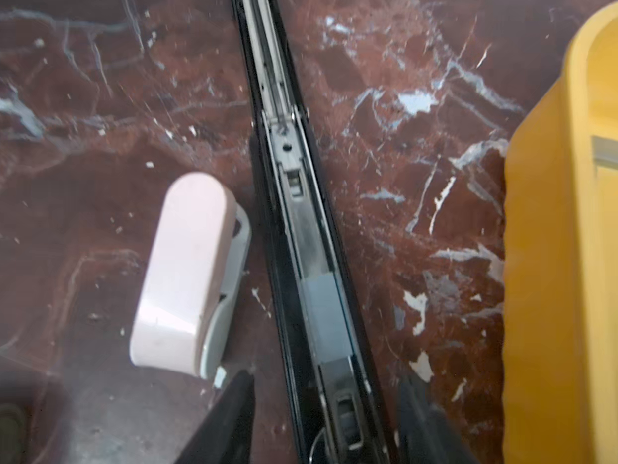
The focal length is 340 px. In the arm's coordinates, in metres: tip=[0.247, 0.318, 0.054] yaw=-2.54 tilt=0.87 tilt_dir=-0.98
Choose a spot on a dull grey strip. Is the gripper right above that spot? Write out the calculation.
Dull grey strip: at (324, 307)
Going straight down, the gripper lands at: (317, 381)
Offset right in the picture ≈ 0.003 m
Offset up in the picture ≈ 0.022 m
Picture right, in the arm's axes = (cos(yaw), sin(yaw)) = (cos(-2.54), sin(-2.54)) = (-0.824, -0.566)
Picture up, in the arm's axes = (-sin(yaw), cos(yaw)) = (0.566, -0.824)
Move = offset right × picture right + offset up × picture up = 0.003 × (-0.824, -0.566) + 0.022 × (0.566, -0.824) = (0.010, -0.020) m
Goal = tip + move = (0.247, 0.318) + (0.010, -0.020) = (0.257, 0.298) m
Distance to move = √(0.010² + (-0.020)²) = 0.022 m
Lined up (within 0.02 m)? 0.022 ≥ 0.02, so no
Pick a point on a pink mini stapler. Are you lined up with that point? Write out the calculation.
Pink mini stapler: at (183, 270)
Going straight down, the gripper lands at: (317, 381)
Offset right in the picture ≈ -0.046 m
Offset up in the picture ≈ 0.033 m
Picture right, in the arm's axes = (cos(yaw), sin(yaw)) = (cos(-2.54), sin(-2.54)) = (-0.824, -0.566)
Picture up, in the arm's axes = (-sin(yaw), cos(yaw)) = (0.566, -0.824)
Move = offset right × picture right + offset up × picture up = -0.046 × (-0.824, -0.566) + 0.033 × (0.566, -0.824) = (0.057, -0.001) m
Goal = tip + move = (0.247, 0.318) + (0.057, -0.001) = (0.304, 0.317) m
Distance to move = √(0.057² + (-0.001)²) = 0.057 m
Lined up (within 0.02 m)? 0.057 ≥ 0.02, so no
